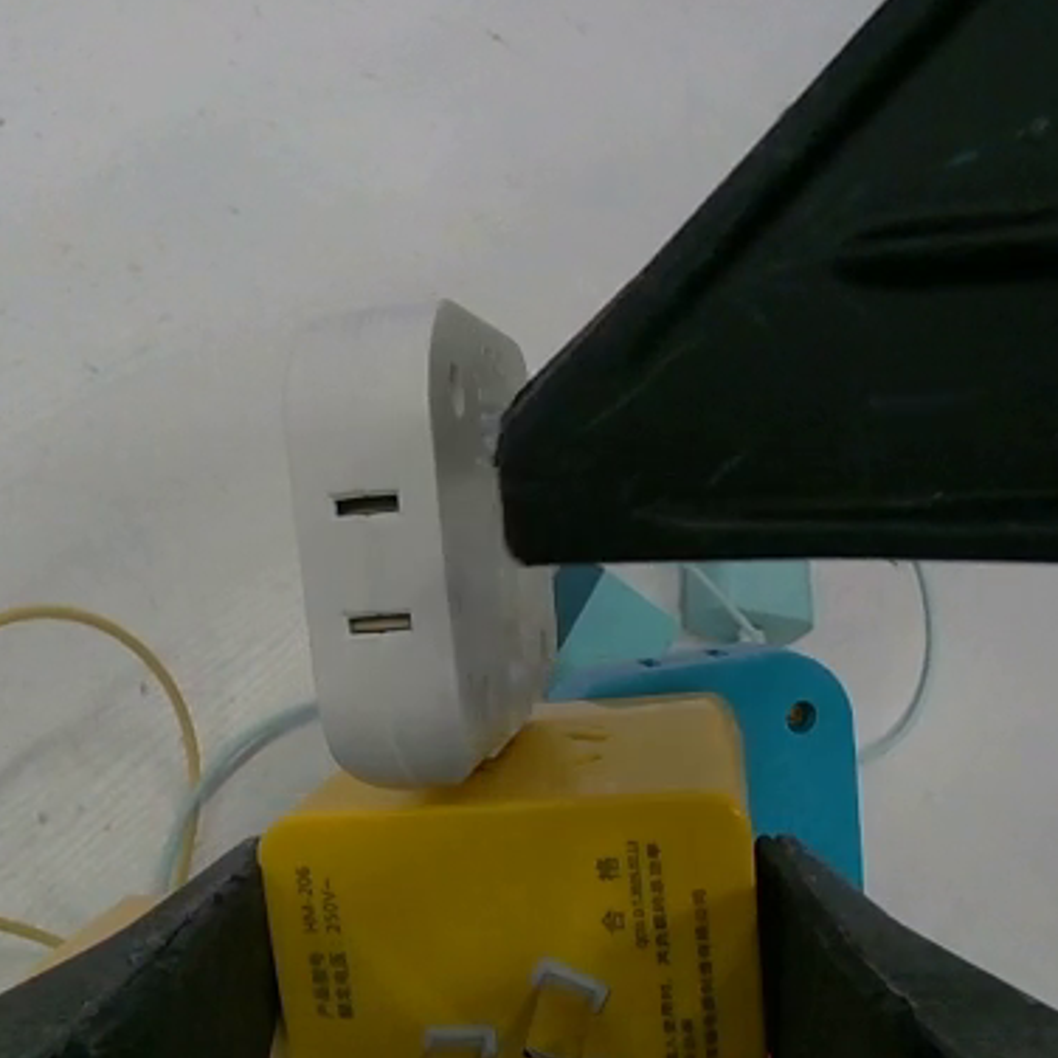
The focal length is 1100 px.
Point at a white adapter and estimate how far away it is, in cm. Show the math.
Pixel: (431, 628)
Edges: (393, 310), (449, 782)
Span in the image = √((449 - 393)² + (782 - 310)²) = 475 px
Physical span ≈ 5.1 cm
Depth = focal length × physical span / span in the image = 1100 × 5.1 / 475 = 11.8 cm
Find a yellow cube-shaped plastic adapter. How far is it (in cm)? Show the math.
Pixel: (519, 952)
Edges: (284, 1002), (758, 967)
Span in the image = √((758 - 284)² + (1002 - 967)²) = 475 px
Physical span ≈ 5.7 cm
Depth = focal length × physical span / span in the image = 1100 × 5.7 / 475 = 13.2 cm
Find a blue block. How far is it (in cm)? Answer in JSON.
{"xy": [792, 713], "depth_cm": 19.8}
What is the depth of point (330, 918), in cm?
13.0
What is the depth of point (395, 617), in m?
0.12
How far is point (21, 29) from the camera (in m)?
0.36
